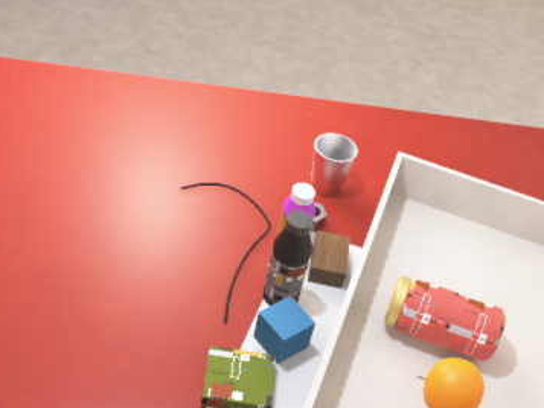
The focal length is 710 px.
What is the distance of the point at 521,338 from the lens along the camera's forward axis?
0.937 m

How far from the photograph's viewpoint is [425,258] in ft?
3.360

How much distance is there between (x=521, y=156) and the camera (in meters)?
1.253

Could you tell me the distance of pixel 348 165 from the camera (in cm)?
104.6

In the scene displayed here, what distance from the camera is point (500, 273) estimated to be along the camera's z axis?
3.360 ft

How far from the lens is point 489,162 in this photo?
4.018 ft

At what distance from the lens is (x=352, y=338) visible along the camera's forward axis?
0.895 metres
